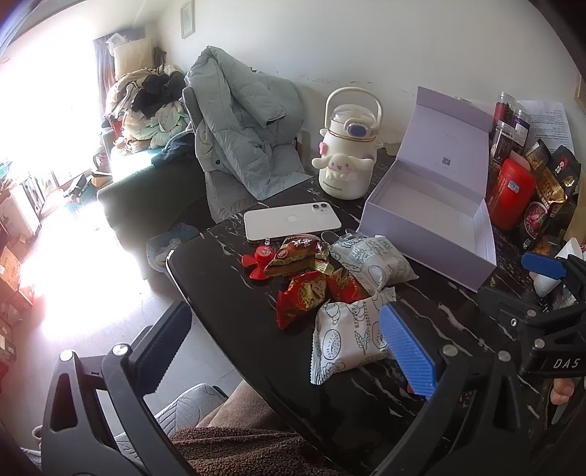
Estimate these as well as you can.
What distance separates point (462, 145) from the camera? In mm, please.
384 mm
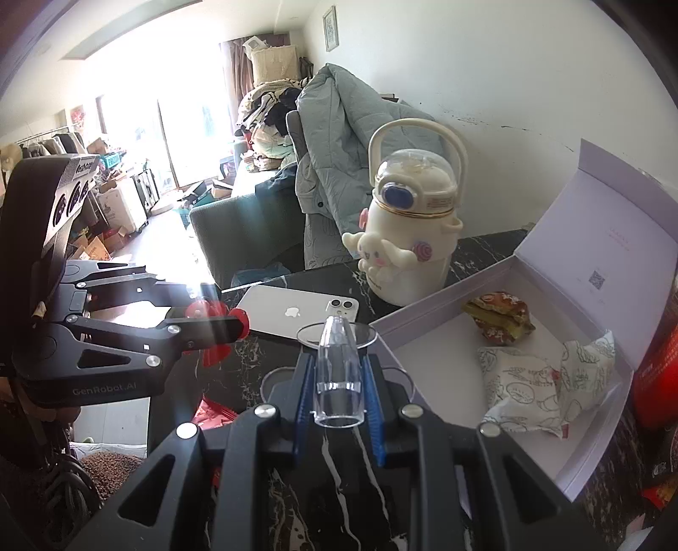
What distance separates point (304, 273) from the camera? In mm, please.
360 mm
